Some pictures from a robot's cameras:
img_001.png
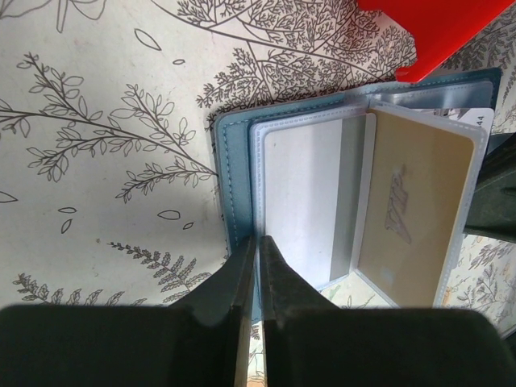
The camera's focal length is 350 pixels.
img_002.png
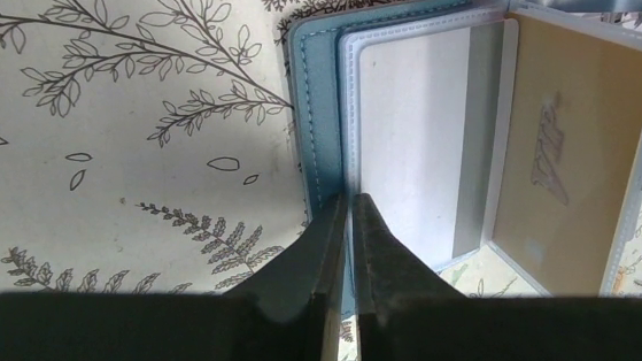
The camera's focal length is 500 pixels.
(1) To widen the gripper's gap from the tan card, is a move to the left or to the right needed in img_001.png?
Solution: left
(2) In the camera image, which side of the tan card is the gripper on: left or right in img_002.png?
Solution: left
